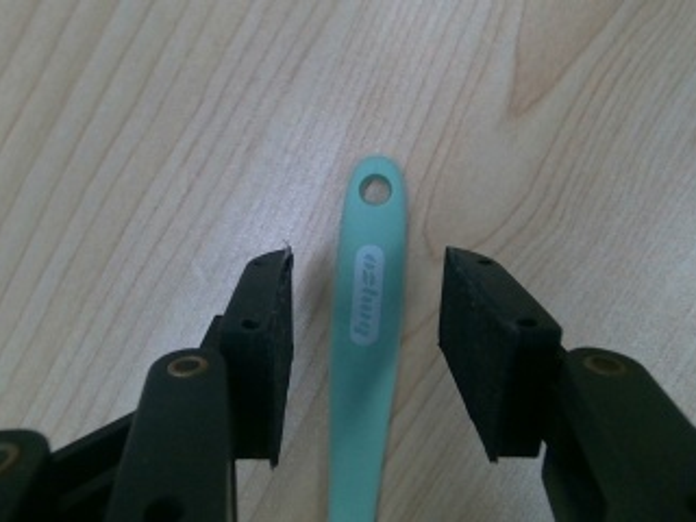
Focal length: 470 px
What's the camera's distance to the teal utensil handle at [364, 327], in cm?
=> Roughly 12 centimeters.
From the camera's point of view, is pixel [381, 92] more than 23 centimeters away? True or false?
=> false
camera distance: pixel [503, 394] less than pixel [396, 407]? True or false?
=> true
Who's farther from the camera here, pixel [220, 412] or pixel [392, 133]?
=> I'd go with pixel [392, 133].
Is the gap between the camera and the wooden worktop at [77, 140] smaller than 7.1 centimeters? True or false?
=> false
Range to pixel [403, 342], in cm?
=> Somewhere near 12 centimeters.
